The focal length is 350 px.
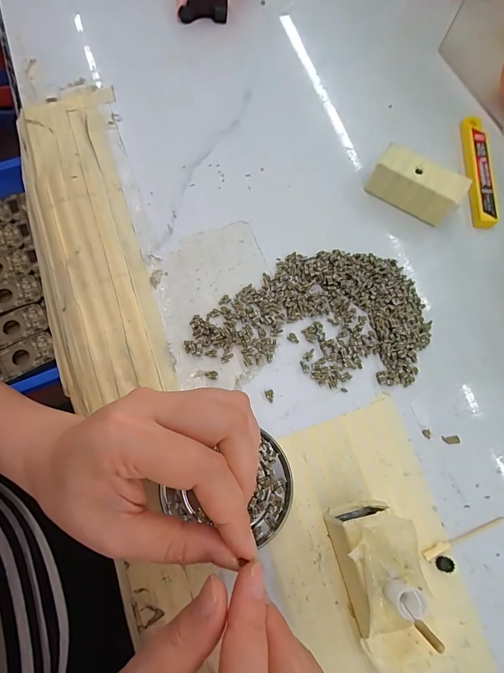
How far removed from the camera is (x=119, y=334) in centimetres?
23.0

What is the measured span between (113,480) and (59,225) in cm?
20.6

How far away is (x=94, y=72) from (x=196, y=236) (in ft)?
0.593

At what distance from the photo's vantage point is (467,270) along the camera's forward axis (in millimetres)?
293

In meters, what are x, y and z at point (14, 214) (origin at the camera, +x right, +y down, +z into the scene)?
(-0.396, -0.196, 0.581)

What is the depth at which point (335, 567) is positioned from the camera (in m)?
0.198

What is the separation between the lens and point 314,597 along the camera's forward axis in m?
0.189

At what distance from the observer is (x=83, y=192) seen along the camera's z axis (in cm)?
27.0

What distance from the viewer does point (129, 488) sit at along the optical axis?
13.9 cm

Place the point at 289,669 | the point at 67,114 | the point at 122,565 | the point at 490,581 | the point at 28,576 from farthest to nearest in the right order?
the point at 67,114, the point at 28,576, the point at 490,581, the point at 122,565, the point at 289,669

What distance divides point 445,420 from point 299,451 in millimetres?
104

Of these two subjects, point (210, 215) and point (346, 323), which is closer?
point (346, 323)

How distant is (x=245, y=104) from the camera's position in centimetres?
32.9

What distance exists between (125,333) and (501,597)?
286 millimetres

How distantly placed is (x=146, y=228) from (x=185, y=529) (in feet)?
0.725

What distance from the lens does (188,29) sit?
0.360m

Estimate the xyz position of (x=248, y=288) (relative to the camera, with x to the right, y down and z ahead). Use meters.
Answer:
(-0.005, -0.032, 0.259)

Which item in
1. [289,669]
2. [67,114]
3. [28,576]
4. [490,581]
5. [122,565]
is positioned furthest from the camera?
[67,114]

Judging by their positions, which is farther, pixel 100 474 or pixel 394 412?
pixel 394 412

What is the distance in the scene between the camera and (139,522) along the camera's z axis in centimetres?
13.7

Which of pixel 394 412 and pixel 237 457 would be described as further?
pixel 394 412

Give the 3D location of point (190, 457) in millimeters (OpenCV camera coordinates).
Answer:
(-24, 47, 128)

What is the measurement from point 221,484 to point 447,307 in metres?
0.230
